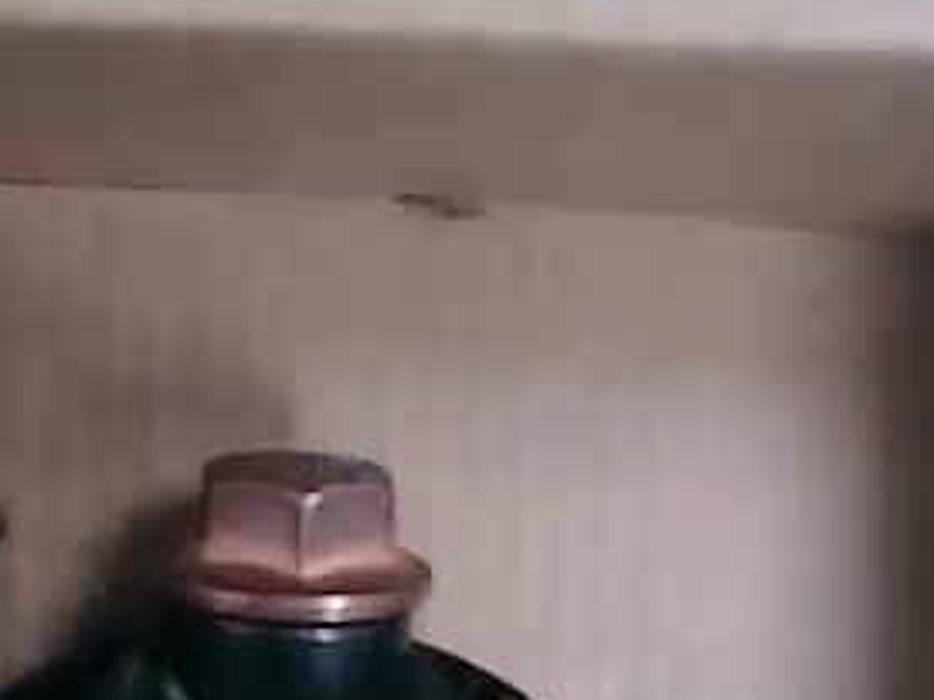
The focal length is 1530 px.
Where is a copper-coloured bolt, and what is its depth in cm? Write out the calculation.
Location: (300, 548)
Edge pixels: (198, 538), (395, 538)
Size in the image = 395 − 198 = 197 px
Physical size ≈ 1.5 cm
Distance from the camera = focal length × physical size ÷ size in the image = 1530 × 1.5 ÷ 197 = 11.6 cm
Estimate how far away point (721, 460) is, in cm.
13.7
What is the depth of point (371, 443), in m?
0.135
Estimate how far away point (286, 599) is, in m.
0.109
